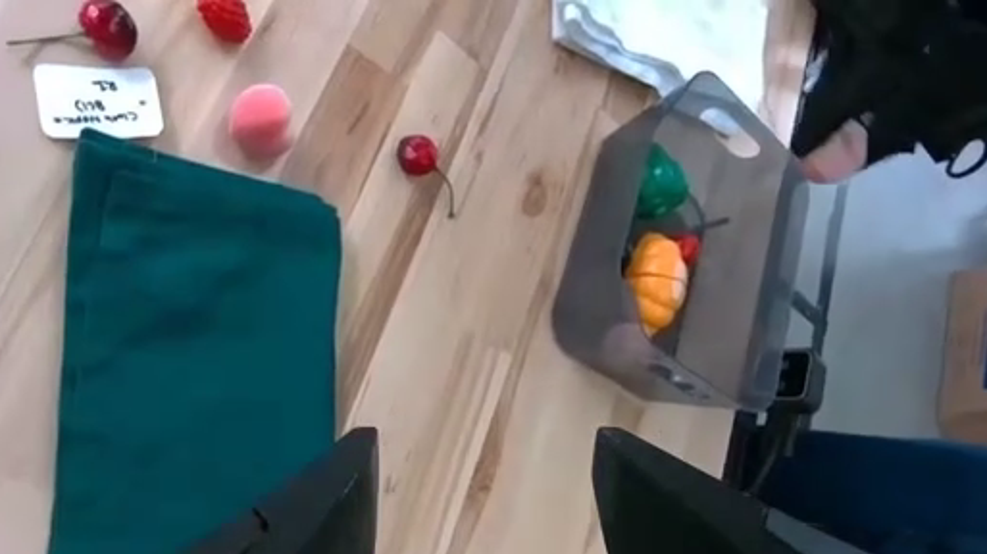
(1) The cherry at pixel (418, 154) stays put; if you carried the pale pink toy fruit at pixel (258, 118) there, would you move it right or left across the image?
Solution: right
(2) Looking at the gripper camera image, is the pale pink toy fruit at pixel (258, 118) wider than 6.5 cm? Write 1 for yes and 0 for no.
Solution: 0
